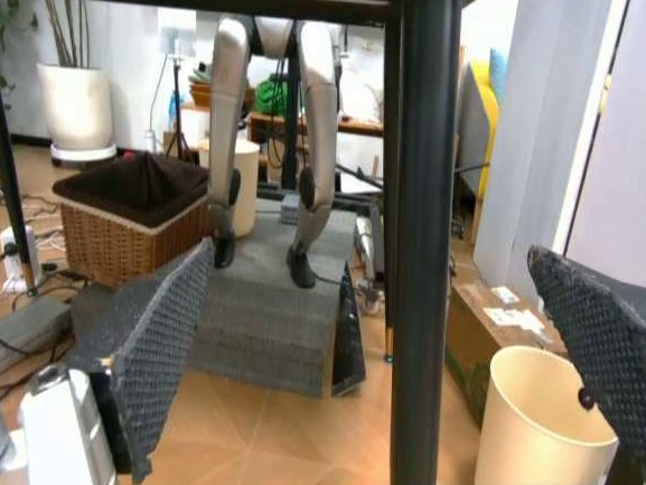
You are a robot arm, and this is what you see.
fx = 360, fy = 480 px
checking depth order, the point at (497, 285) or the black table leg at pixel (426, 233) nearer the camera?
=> The black table leg at pixel (426, 233), I think.
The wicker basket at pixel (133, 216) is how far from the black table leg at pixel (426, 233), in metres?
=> Around 0.916 metres, point to point.
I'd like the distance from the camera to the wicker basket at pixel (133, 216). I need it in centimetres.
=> Close to 99.3 centimetres.
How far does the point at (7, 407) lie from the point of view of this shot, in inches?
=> It's 34.6 inches away.
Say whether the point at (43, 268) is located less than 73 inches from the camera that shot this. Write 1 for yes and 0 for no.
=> 1
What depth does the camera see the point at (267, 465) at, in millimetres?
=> It's 797 millimetres away.
